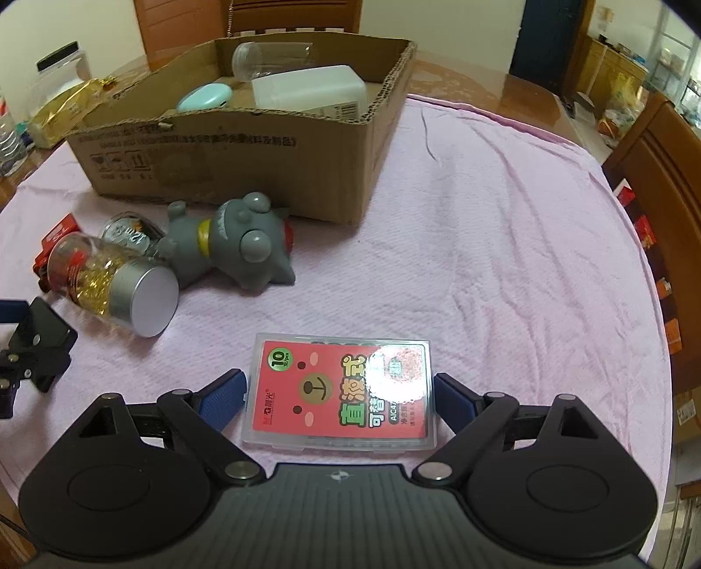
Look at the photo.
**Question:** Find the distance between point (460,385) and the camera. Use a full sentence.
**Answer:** Point (460,385) is at a depth of 4.5 inches.

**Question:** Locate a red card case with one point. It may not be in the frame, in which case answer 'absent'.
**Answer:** (342,394)

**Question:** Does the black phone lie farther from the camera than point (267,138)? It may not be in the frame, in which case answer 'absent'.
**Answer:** absent

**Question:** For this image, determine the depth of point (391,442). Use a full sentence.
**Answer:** In this image, the depth of point (391,442) is roughly 4.7 inches.

